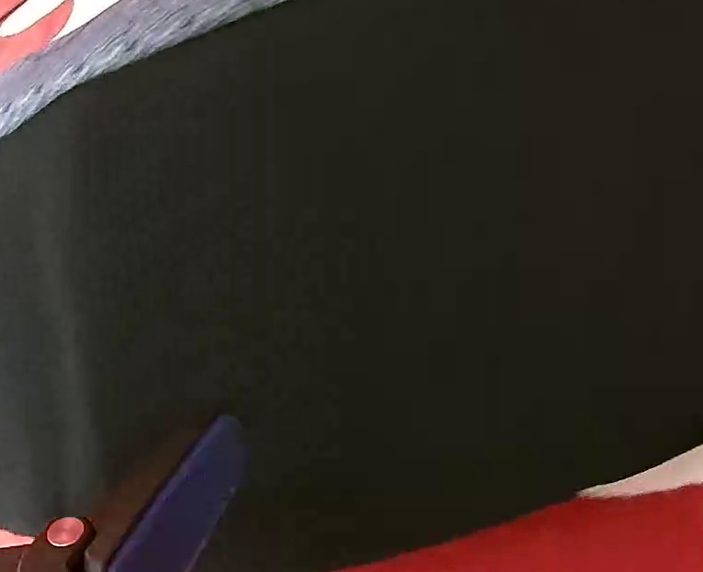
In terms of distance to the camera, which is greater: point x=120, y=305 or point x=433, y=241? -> point x=120, y=305
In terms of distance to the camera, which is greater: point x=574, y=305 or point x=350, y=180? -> point x=350, y=180
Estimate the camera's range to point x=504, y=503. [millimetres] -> 118 millimetres
